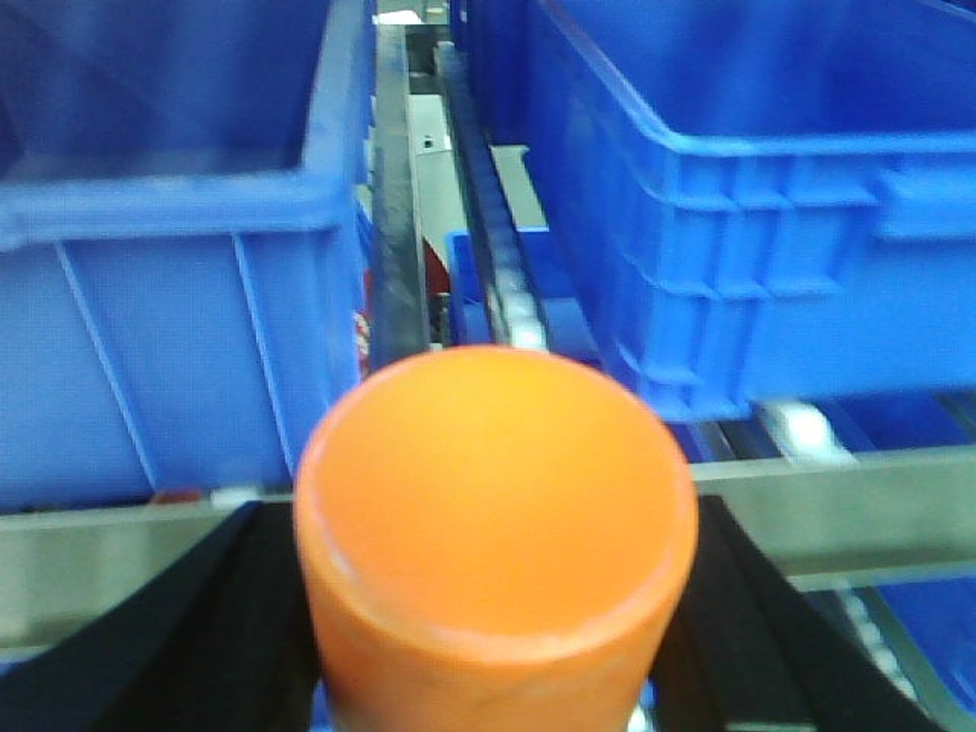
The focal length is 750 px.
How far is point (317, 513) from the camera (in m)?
0.080
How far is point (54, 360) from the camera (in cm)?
31.1
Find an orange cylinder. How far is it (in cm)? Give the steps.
Position in the image: (496, 505)
Opposite edges: (295, 539), (697, 539)
Apparent size = 697 - 295 = 402 px
Actual size ~ 4.4 cm
Depth = focal length * actual size / apparent size = 750 * 4.4 / 402 = 8.2 cm
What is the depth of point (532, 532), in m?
0.079
